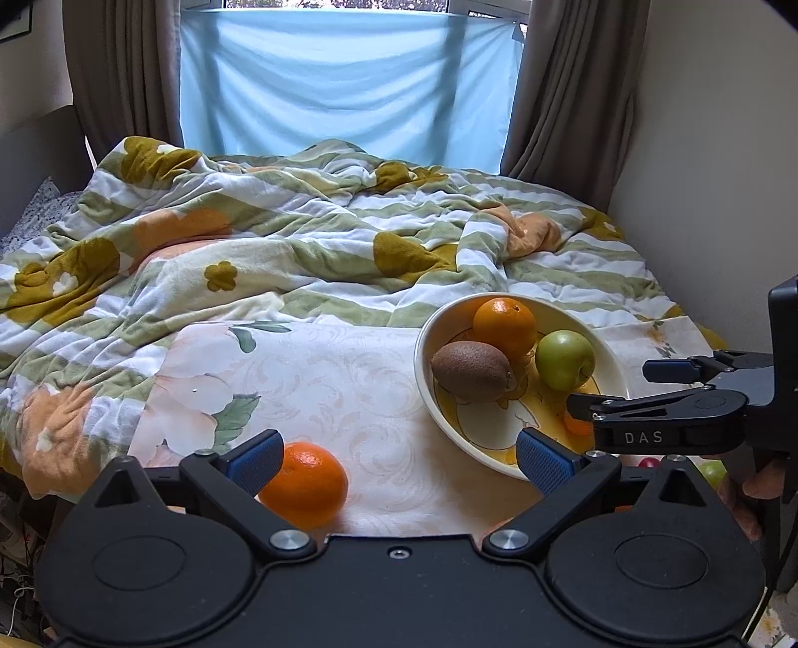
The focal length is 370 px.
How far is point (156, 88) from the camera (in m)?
0.849
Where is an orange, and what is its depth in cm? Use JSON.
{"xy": [505, 325], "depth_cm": 30.6}
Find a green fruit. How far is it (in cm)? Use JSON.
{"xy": [563, 356], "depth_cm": 28.5}
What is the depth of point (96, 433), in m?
0.412
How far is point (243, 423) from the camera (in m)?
0.268
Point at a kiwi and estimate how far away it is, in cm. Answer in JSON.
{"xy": [475, 372], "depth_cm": 27.2}
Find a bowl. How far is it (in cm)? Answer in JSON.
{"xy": [483, 430], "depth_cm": 27.9}
